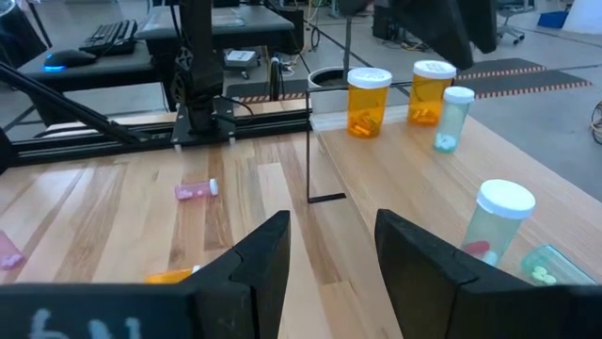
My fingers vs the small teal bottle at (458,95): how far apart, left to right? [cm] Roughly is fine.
14 centimetres right.
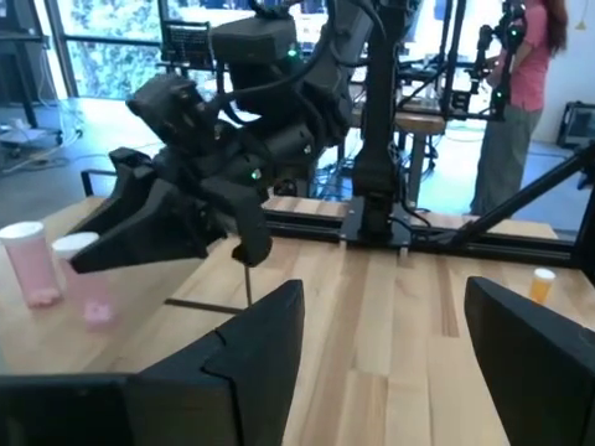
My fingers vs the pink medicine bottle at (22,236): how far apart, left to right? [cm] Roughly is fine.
23 centimetres left.
